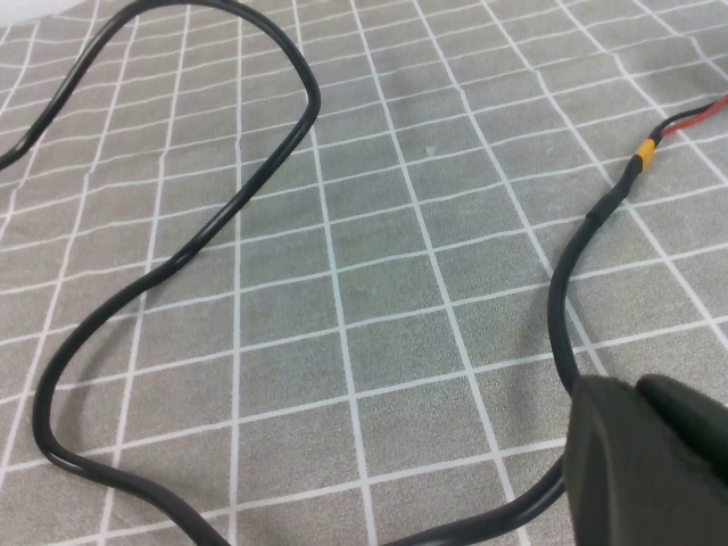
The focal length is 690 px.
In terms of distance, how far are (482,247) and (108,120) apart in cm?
30.3

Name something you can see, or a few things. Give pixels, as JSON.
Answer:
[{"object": "black cable", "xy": [557, 308]}]

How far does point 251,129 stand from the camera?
44.1 cm

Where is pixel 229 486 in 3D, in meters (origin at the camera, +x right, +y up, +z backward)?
(-0.052, -0.078, -0.263)

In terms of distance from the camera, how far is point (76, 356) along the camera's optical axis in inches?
12.78

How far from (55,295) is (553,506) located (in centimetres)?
27.0

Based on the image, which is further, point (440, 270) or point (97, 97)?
point (97, 97)

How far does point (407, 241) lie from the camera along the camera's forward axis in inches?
13.28

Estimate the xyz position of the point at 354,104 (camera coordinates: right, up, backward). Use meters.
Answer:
(-0.008, 0.111, -0.439)

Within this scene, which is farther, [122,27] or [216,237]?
[122,27]

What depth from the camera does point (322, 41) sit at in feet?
1.678

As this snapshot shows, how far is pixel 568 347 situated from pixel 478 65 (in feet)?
0.791

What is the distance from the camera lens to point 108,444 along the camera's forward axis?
28.9 cm

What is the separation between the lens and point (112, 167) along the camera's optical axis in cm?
44.1

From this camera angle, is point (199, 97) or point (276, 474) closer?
point (276, 474)

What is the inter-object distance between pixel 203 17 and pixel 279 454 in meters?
0.437

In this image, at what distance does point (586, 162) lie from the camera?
0.352m

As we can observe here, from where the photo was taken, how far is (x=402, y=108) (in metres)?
0.425
